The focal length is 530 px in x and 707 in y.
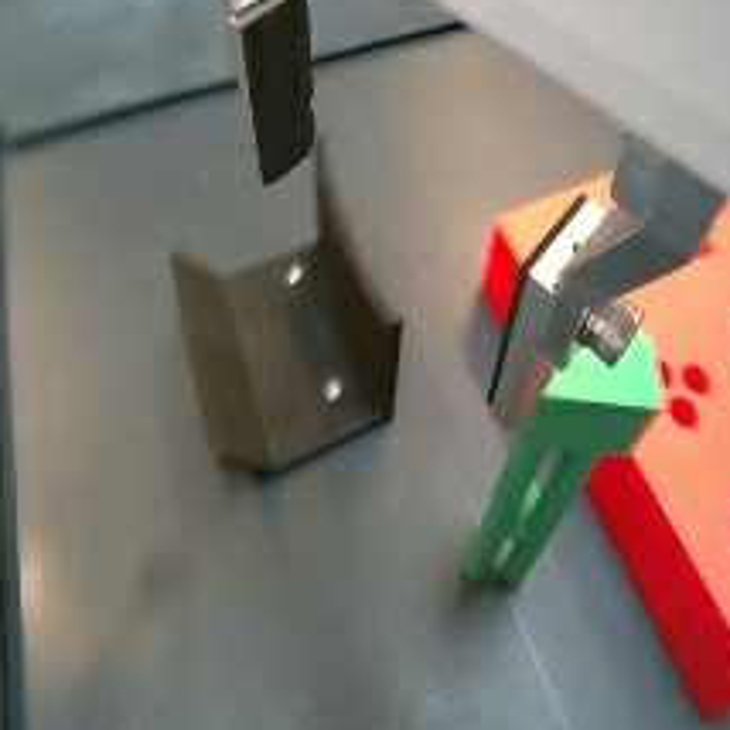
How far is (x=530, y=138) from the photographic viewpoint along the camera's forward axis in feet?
1.49

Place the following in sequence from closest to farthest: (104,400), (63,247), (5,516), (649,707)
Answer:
1. (649,707)
2. (5,516)
3. (104,400)
4. (63,247)

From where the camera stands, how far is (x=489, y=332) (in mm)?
364

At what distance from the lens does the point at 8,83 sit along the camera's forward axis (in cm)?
43.2

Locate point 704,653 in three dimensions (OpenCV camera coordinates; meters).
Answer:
(0.161, 0.103, 0.252)

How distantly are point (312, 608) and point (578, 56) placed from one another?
0.836ft

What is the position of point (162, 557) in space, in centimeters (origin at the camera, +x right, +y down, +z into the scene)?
(-11.2, 8.0, 29.2)

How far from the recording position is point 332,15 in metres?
0.49

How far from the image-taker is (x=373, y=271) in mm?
386

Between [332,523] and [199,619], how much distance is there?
0.08 m

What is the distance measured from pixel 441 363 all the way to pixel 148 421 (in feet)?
0.62

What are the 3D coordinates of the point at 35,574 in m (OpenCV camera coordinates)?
(-0.179, 0.086, 0.287)

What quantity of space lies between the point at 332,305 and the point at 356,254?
5.4 cm

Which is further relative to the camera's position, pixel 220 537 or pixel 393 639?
pixel 220 537

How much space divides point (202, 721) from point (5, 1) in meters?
0.44

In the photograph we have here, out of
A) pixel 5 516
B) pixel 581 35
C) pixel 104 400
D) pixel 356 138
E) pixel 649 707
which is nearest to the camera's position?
pixel 581 35

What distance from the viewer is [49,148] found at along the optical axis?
43.5 cm

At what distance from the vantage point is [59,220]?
1.313 ft

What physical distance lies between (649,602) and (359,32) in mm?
424

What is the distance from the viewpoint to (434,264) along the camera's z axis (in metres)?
0.39

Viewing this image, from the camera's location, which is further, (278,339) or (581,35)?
(278,339)

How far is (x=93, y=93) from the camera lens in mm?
448
